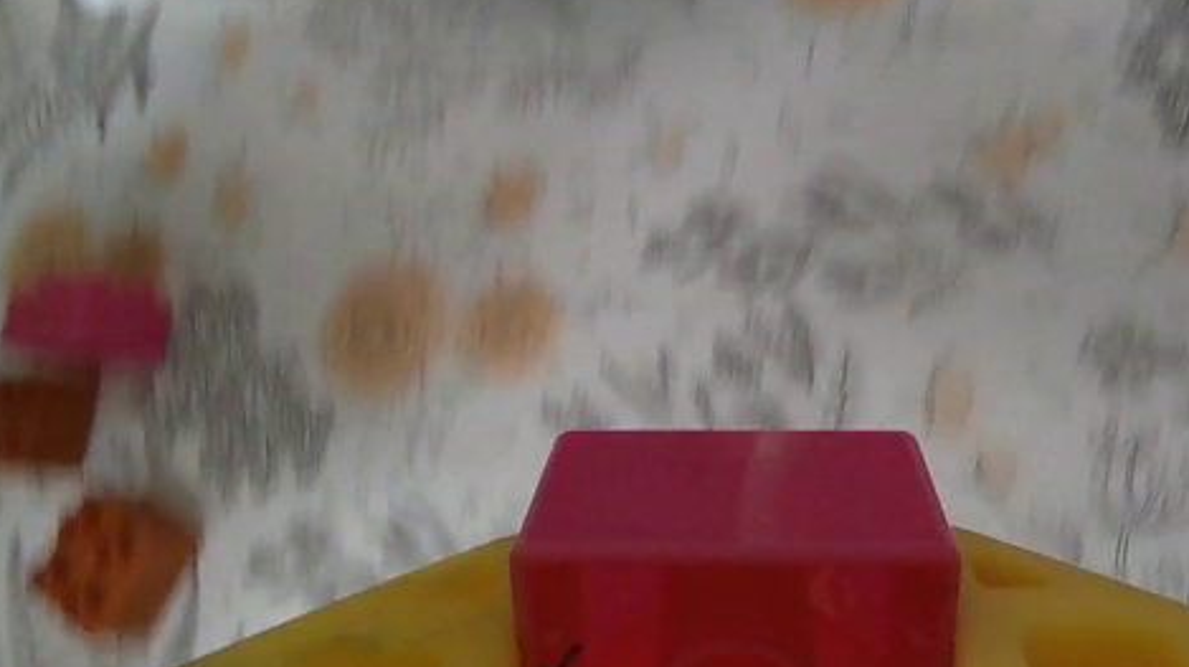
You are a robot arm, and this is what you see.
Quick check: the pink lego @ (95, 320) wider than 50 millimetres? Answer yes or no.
no
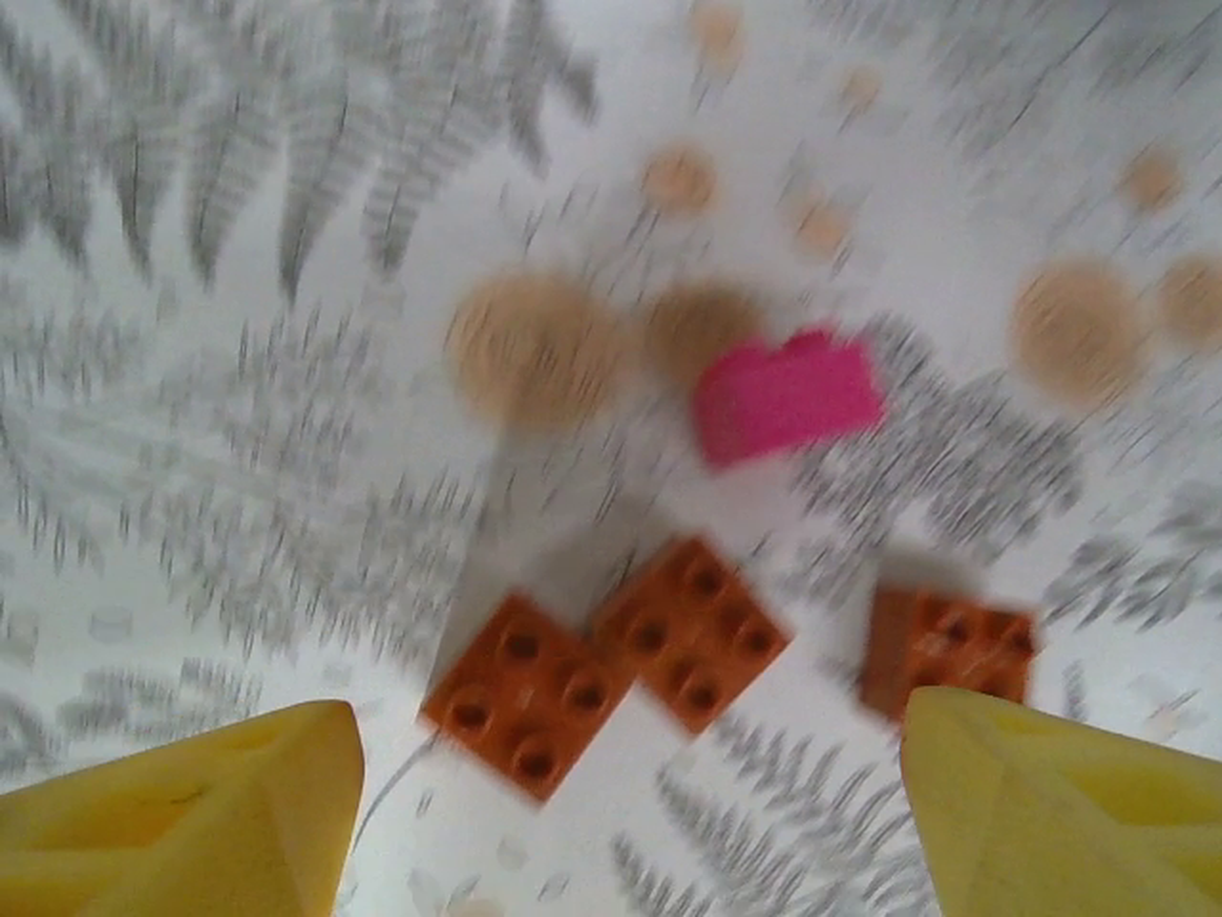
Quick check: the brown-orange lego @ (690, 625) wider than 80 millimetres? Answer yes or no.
no
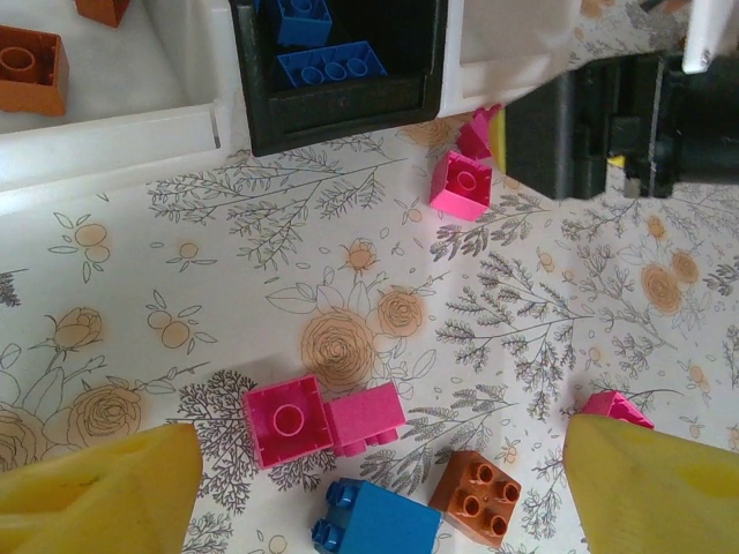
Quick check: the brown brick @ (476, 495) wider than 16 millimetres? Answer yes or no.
yes
